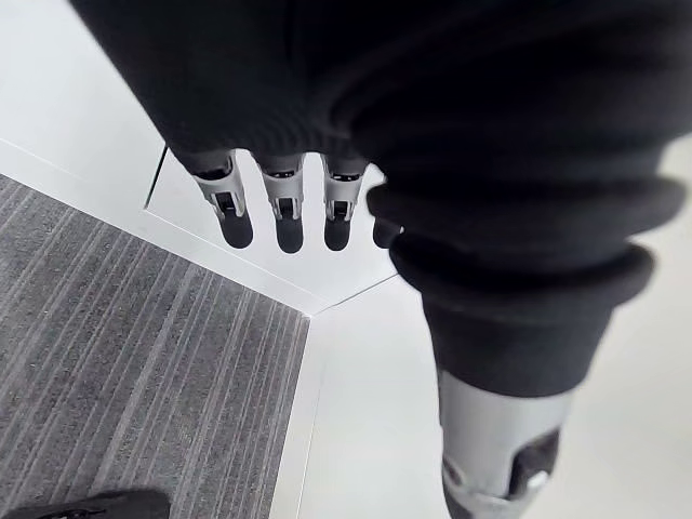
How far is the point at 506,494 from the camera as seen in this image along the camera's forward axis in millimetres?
66

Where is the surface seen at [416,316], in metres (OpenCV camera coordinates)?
(0.091, 0.075, 0.492)

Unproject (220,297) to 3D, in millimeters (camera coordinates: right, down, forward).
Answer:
(-262, 61, 630)

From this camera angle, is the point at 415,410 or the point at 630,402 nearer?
the point at 630,402

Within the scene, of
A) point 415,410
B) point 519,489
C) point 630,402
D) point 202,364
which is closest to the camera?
point 519,489

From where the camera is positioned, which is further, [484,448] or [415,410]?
[415,410]

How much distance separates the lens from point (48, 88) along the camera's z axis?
0.35 metres

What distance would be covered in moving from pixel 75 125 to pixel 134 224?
0.619 ft

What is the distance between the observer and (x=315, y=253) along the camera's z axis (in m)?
0.58

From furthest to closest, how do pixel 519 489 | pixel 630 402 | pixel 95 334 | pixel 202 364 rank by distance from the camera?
pixel 202 364 → pixel 95 334 → pixel 630 402 → pixel 519 489

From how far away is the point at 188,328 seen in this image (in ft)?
1.90

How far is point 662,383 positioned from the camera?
0.797ft

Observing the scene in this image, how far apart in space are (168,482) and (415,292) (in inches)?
18.68

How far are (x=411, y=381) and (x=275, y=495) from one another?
13.45 inches

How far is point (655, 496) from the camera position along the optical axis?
221 mm

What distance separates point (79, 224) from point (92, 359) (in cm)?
22.3

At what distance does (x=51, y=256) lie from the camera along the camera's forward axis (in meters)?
0.50

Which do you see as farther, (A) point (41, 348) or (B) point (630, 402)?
(A) point (41, 348)

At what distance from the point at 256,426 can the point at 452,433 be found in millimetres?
613

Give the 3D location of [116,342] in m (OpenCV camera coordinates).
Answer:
(-0.377, 0.120, 0.514)

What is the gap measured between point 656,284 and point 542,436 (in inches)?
11.72

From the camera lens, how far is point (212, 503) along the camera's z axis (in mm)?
514

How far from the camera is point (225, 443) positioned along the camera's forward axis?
21.74 inches
